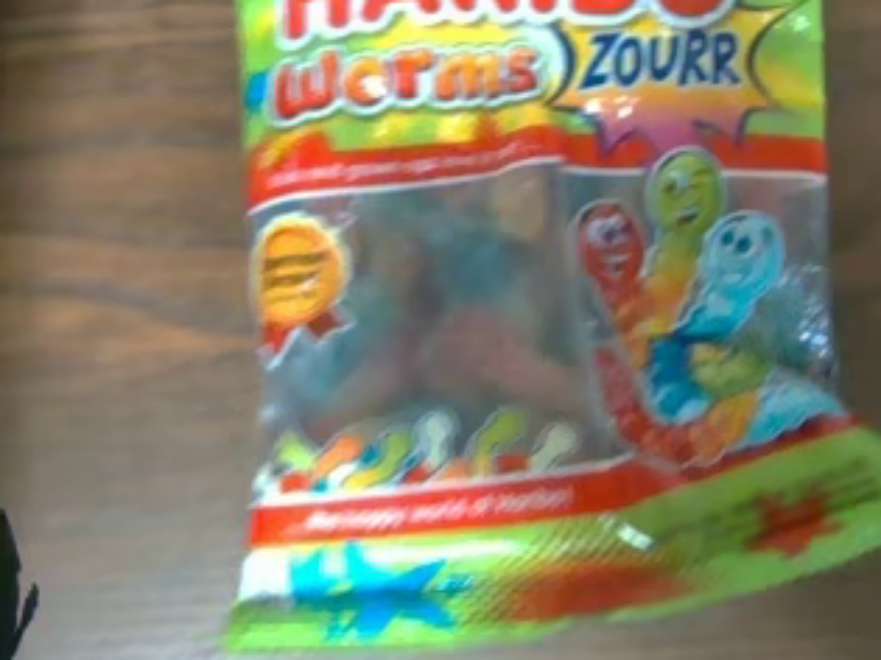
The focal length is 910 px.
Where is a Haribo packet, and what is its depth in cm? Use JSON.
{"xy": [569, 448], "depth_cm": 18.4}
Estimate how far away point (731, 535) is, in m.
0.18
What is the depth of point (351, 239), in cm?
20.2
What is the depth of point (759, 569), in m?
0.17
